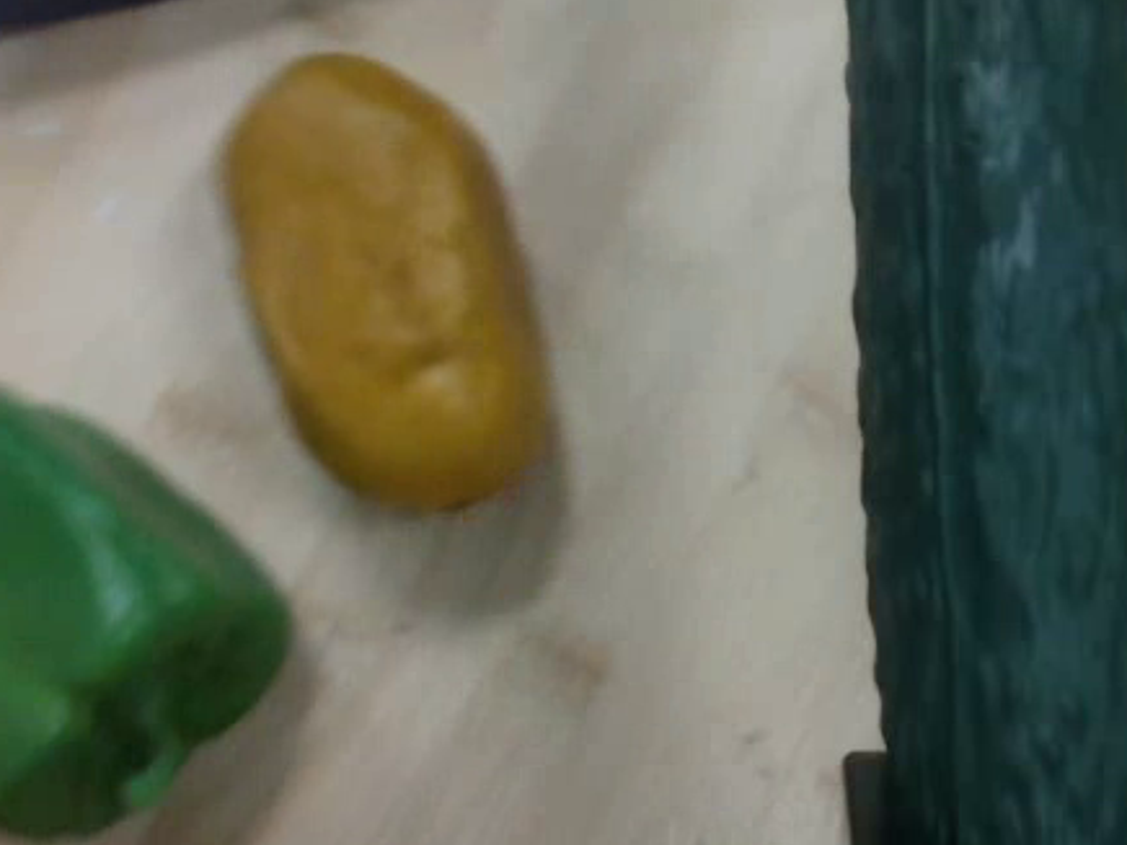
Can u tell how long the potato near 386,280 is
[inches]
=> ~3.6 in
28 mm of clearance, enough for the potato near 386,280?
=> nope
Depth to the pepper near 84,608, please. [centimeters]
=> ~28.1 cm
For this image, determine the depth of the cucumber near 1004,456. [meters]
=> ~0.144 m
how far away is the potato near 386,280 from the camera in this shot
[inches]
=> ~11.5 in
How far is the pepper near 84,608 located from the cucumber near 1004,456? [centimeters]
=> ~19.8 cm
